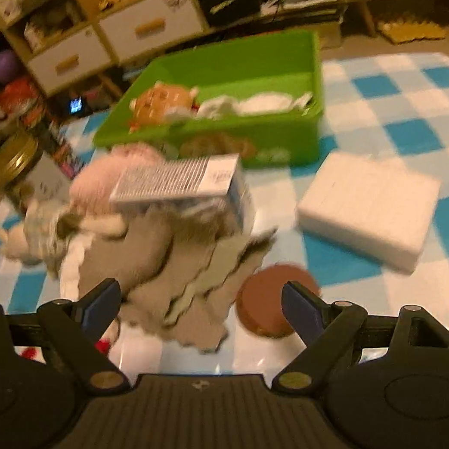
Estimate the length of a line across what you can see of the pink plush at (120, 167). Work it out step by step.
Real size ≈ 9.9 cm
Edge pixels: (76, 212), (145, 143)
Size in the image = √((145 − 76)² + (212 − 143)²) = 98 px
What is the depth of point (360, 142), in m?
0.29
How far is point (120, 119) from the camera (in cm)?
39.5
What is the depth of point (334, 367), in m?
0.06
